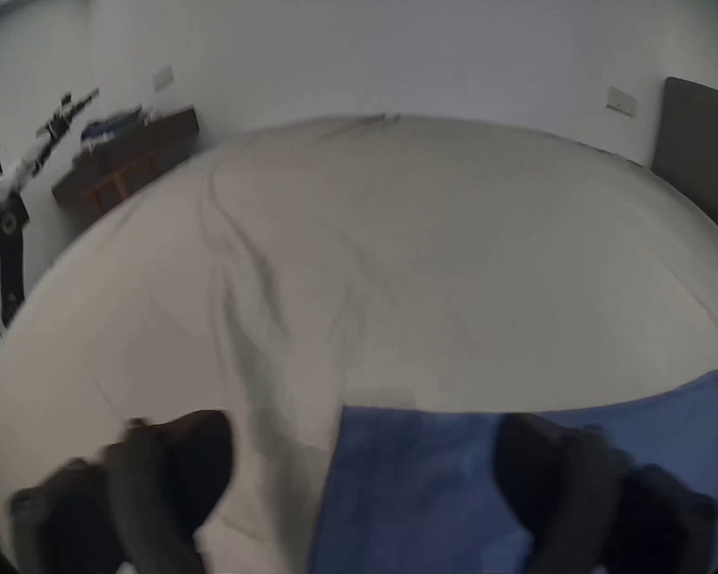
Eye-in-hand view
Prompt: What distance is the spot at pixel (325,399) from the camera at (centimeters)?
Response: Approx. 13.4 centimeters

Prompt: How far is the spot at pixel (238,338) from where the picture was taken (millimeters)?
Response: Approx. 171 millimeters

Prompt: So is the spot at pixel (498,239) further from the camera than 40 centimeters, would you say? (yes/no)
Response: No

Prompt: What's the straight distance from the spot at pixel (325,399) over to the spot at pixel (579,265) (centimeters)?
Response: Approx. 23.4 centimeters

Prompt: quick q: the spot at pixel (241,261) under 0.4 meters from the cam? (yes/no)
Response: Yes

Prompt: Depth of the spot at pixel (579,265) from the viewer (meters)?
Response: Approx. 0.181 meters

